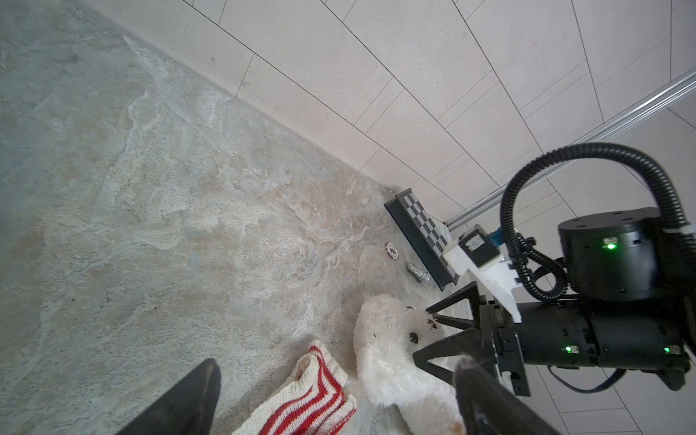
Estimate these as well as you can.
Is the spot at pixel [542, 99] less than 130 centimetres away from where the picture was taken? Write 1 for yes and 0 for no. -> 1
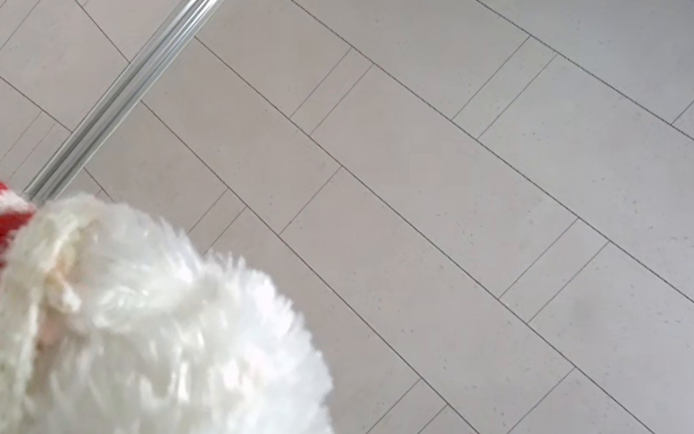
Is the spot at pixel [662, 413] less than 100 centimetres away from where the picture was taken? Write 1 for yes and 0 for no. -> 1
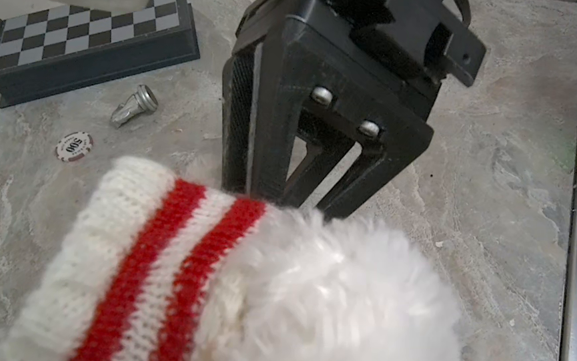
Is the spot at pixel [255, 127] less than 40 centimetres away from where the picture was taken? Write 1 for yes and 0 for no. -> 1
